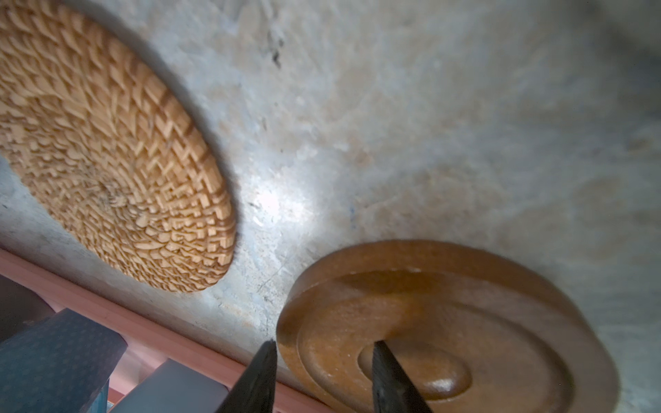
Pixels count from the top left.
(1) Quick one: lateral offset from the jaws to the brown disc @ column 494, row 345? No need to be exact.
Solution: Looks like 56 mm to the right.
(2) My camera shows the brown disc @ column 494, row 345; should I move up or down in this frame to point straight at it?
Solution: It's up.
